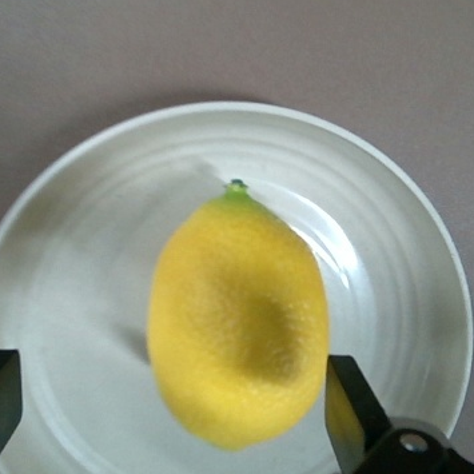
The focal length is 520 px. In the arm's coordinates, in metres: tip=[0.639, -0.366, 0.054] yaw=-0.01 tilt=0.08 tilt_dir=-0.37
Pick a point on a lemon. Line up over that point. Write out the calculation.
Lemon: pixel (237, 323)
Spot straight below the gripper: (174, 379)
Gap right in the picture ≈ 0.019 m
Gap up in the picture ≈ 0.019 m
Picture right, in the arm's axes = (cos(yaw), sin(yaw)) = (cos(-0.01), sin(-0.01)) = (1.000, -0.010)
Picture up, in the arm's axes = (-sin(yaw), cos(yaw)) = (0.010, 1.000)
Move = gap right × picture right + gap up × picture up = 0.019 × (1.000, -0.010) + 0.019 × (0.010, 1.000) = (0.019, 0.019) m
Goal = tip + move = (0.639, -0.366) + (0.019, 0.019) = (0.658, -0.347) m
Length of the move = √(0.019² + 0.019²) = 0.027 m
Lined up before the move (within 0.02 m)? 0.027 ≥ 0.02, so no
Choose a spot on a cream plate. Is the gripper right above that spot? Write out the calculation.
Cream plate: pixel (59, 297)
Spot straight below the gripper: (174, 379)
Gap right in the picture ≈ -0.046 m
Gap up in the picture ≈ 0.013 m
Picture right, in the arm's axes = (cos(yaw), sin(yaw)) = (cos(-0.01), sin(-0.01)) = (1.000, -0.010)
Picture up, in the arm's axes = (-sin(yaw), cos(yaw)) = (0.010, 1.000)
Move = gap right × picture right + gap up × picture up = -0.046 × (1.000, -0.010) + 0.013 × (0.010, 1.000) = (-0.046, 0.013) m
Goal = tip + move = (0.639, -0.366) + (-0.046, 0.013) = (0.593, -0.353) m
Length of the move = √((-0.046)² + 0.013²) = 0.048 m
Lined up (within 0.02 m)? 0.048 ≥ 0.02, so no
